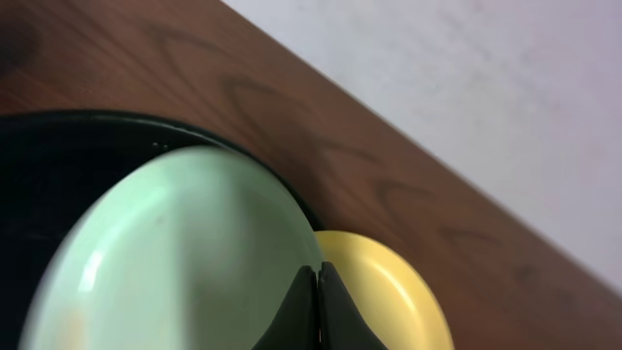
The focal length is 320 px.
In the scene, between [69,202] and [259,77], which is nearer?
[69,202]

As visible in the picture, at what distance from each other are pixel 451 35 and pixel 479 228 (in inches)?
10.10

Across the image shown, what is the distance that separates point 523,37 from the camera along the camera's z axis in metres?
0.290

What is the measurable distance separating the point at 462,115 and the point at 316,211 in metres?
0.212

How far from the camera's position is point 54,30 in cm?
27.1

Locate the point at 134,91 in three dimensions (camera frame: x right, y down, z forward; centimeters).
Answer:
(-15.6, -7.4, 28.2)

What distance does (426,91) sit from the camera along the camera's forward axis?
1.207 feet

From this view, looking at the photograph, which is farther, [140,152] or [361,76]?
[361,76]

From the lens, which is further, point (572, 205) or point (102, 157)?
point (572, 205)

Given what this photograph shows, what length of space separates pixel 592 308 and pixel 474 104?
1.264 feet

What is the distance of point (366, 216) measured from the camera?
34.4 cm

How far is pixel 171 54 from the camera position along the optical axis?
1.033 feet

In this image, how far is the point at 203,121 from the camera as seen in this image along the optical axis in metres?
0.301

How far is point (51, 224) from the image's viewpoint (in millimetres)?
208

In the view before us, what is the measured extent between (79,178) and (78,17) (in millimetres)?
165

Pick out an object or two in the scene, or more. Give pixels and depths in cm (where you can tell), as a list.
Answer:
- pale wall [466, 87]: 34.6 cm
- pale green plate [185, 242]
- tray [58, 156]: 22.4 cm

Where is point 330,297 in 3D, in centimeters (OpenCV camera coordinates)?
(0.5, 2.8, 7.1)

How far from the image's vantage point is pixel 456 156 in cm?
42.3
